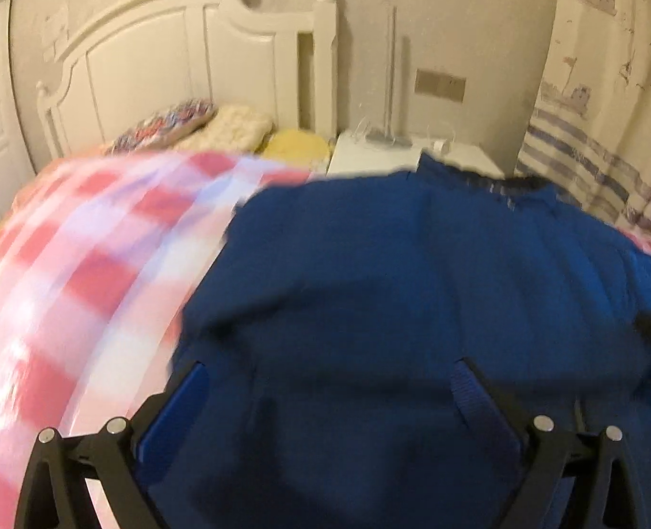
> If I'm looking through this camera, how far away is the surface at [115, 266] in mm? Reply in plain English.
The surface at [115, 266] is at a depth of 214 mm.
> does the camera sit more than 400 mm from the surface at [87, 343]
no
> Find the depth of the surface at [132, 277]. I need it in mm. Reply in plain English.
From where the picture was taken, the surface at [132, 277] is about 219 mm away.
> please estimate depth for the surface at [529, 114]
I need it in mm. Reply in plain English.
The range from the camera to the surface at [529, 114] is 788 mm.
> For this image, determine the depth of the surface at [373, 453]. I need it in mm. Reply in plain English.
Relative to the camera, the surface at [373, 453] sits at a depth of 119 mm.
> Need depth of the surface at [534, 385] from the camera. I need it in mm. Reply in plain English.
In camera coordinates, the surface at [534, 385] has a depth of 118 mm.
